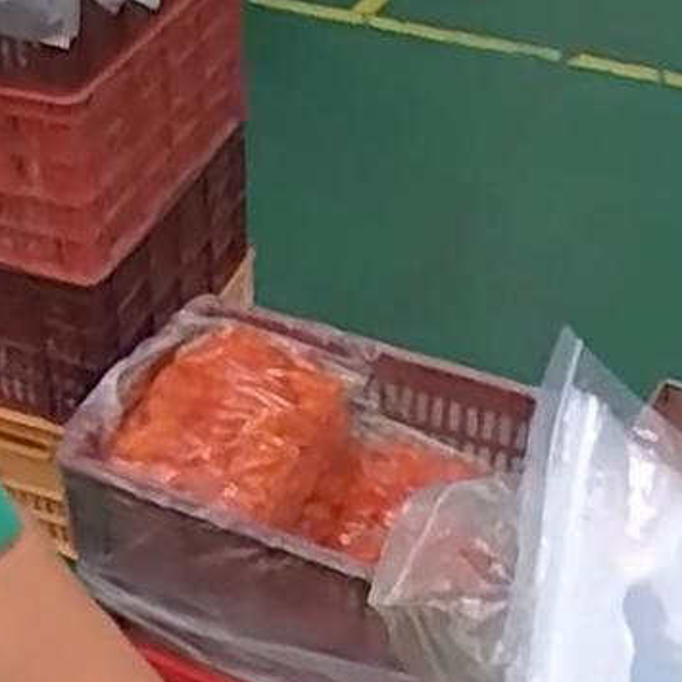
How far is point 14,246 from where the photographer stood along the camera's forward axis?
4.615 feet

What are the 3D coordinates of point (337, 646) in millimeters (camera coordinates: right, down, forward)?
(-4, 267, 1126)

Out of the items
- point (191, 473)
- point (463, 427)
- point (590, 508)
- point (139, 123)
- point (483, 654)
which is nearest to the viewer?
point (483, 654)

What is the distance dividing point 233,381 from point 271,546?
0.708ft

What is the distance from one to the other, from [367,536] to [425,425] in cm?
14.2

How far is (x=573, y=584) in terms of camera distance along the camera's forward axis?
588 millimetres

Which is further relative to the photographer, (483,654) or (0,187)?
(0,187)

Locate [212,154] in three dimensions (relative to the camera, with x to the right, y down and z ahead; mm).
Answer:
(-163, -236, 1603)

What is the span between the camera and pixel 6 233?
4.600ft

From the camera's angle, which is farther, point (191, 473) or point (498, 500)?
point (191, 473)

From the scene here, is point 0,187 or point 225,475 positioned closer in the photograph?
point 225,475

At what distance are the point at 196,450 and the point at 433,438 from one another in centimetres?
26.7

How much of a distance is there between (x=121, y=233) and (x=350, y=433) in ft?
1.144

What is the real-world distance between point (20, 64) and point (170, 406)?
0.378 metres

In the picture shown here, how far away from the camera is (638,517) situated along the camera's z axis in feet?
2.079

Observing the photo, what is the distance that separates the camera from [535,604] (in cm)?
56.9

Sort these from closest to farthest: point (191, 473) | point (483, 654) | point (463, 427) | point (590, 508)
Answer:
1. point (483, 654)
2. point (590, 508)
3. point (191, 473)
4. point (463, 427)

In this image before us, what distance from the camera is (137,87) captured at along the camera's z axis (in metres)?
1.464

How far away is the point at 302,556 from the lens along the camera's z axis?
3.724ft

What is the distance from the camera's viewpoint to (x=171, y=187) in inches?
60.40

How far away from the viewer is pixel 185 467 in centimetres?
120.5

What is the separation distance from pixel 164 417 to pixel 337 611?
0.896 feet

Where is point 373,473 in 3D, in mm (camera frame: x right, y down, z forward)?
(33, 138, 1342)
